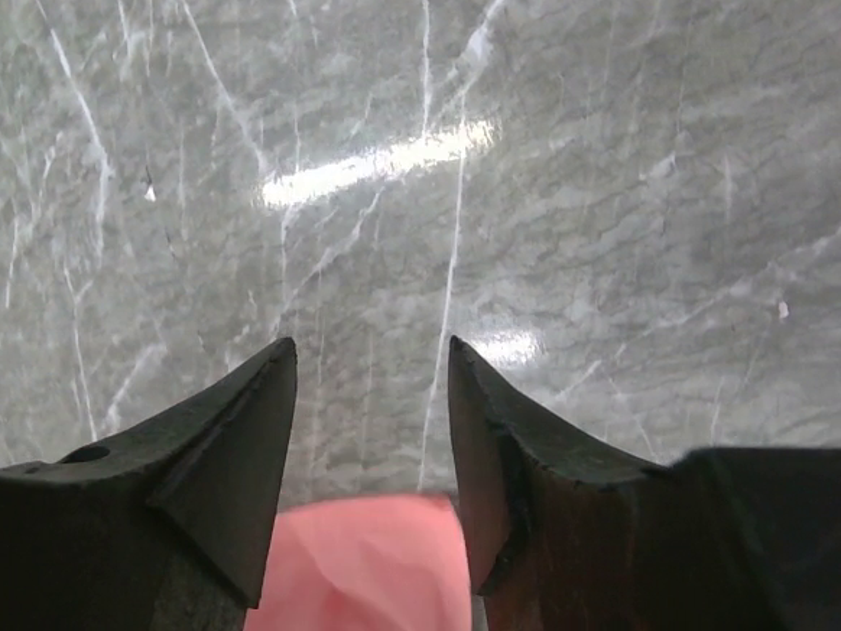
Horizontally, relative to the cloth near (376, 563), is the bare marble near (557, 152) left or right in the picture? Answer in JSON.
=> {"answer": "right"}
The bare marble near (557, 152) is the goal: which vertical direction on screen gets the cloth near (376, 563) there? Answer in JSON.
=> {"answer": "up"}
